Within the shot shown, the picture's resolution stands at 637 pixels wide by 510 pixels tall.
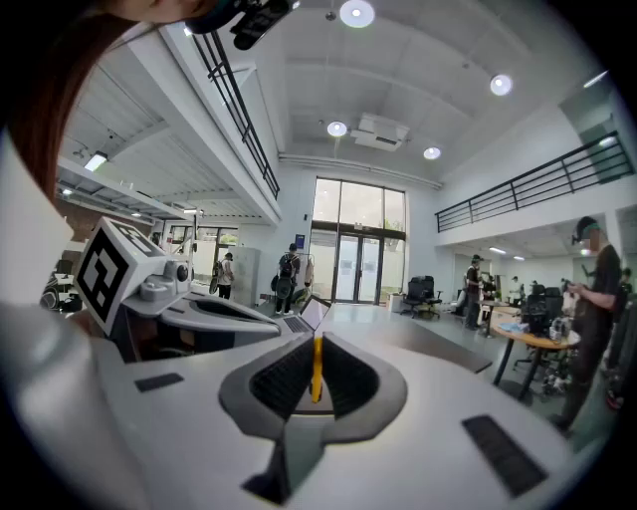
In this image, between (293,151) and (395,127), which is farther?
(293,151)

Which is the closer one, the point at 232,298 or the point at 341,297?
the point at 232,298

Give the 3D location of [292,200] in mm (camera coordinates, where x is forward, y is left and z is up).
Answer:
(4280, 846, 1624)

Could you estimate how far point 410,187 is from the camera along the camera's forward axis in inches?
182.12

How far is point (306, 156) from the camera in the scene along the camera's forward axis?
3995 mm

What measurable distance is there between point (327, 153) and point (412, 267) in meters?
4.55

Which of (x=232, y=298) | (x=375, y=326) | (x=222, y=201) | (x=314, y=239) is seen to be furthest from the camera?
(x=314, y=239)

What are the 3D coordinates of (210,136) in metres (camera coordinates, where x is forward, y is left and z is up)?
(1.094, 1.131, 1.216)

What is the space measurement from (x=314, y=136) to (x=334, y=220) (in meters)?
2.77

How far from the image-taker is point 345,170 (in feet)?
14.67

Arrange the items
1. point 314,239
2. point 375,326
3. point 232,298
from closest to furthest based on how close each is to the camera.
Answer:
point 375,326, point 232,298, point 314,239

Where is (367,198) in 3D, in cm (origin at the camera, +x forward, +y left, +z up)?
(469.5, -157.0, 188.0)

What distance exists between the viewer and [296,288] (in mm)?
3923

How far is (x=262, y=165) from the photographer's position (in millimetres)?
2941

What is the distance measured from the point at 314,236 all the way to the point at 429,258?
3.96 metres

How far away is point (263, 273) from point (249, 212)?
1720 millimetres

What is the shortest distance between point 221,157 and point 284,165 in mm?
3397

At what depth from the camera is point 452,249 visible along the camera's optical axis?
4.54m

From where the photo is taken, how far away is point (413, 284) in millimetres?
3850

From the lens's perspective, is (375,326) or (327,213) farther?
(327,213)

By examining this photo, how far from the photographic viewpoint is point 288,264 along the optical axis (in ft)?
10.21

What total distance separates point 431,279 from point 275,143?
589.2 centimetres

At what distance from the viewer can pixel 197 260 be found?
405.9 centimetres
